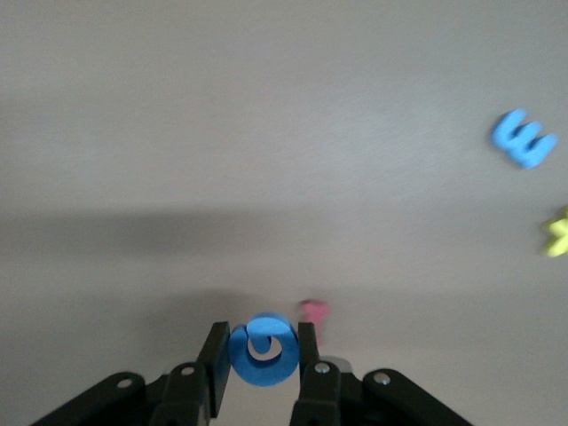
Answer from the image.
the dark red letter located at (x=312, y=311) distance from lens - 24.0 centimetres
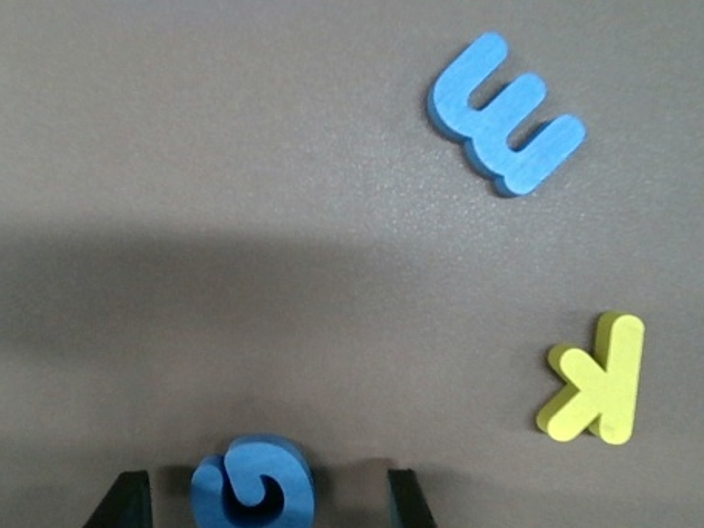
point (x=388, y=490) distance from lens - 14.8 centimetres
